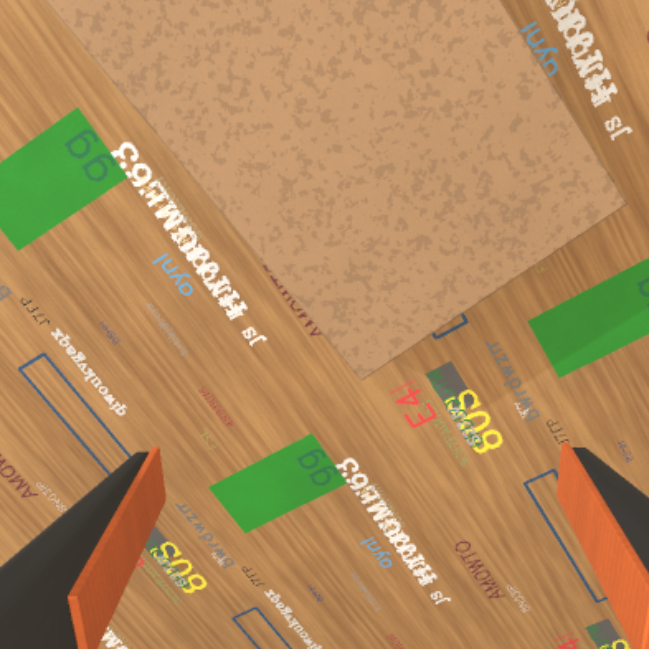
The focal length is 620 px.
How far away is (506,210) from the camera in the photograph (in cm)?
19.4

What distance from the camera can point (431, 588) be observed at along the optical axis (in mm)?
301

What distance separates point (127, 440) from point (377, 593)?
14.0cm

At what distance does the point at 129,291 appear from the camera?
25.4 centimetres

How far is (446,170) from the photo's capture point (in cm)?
19.1

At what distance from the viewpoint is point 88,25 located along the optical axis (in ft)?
0.598

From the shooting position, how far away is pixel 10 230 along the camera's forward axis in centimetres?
24.8

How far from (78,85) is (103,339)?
100 mm

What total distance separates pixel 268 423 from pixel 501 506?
0.112 m

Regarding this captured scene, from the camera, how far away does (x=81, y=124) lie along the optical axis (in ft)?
0.756

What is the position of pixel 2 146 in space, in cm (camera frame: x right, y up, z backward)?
(-12.1, 6.7, -23.6)

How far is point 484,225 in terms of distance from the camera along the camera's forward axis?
7.72 inches

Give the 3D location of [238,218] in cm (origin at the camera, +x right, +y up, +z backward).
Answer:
(-2.8, 3.4, -20.1)

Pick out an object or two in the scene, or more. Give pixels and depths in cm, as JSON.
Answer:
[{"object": "box", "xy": [309, 63], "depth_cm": 18.2}]
